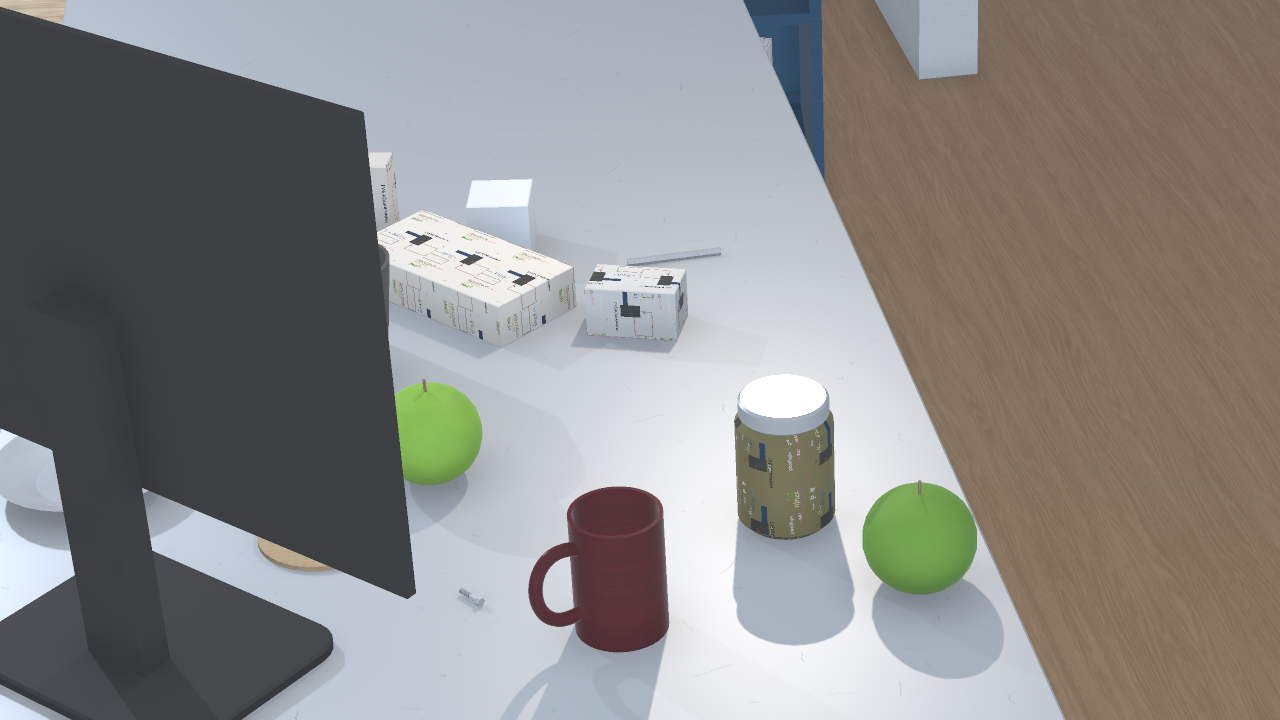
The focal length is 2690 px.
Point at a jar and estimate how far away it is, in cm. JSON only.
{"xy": [784, 457], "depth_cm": 191.6}
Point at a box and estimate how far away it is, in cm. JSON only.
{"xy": [636, 302], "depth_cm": 221.8}
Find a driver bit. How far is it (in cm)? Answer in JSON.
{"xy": [674, 256], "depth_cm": 235.2}
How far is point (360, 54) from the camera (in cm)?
280.3
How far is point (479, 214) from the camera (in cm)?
234.8
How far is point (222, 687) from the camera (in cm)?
181.5
